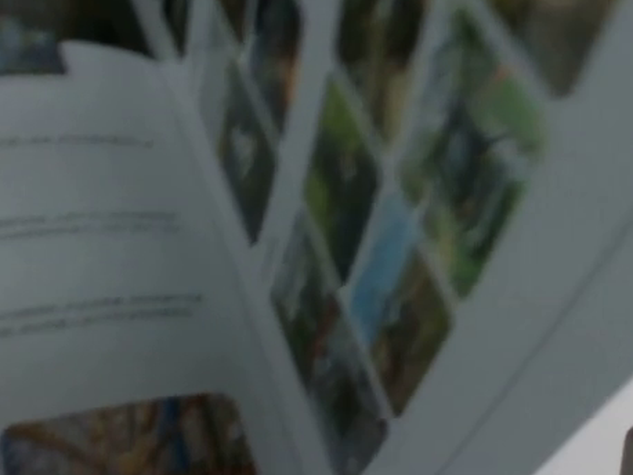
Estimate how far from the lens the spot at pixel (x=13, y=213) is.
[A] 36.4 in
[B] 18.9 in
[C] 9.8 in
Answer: C
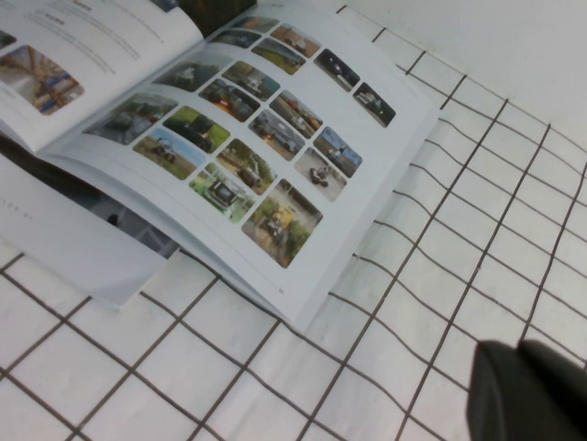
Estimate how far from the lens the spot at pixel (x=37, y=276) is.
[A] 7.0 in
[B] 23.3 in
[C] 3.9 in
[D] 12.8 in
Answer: D
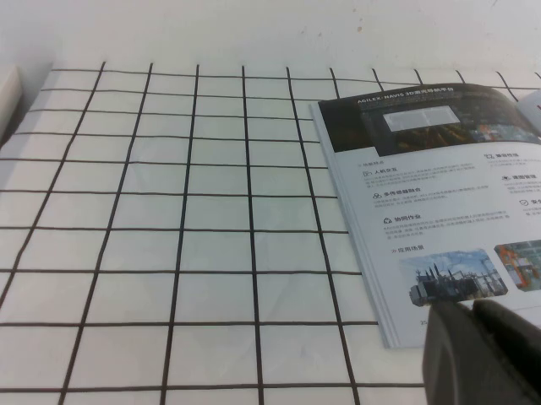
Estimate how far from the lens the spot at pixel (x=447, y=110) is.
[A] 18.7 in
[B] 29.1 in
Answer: A
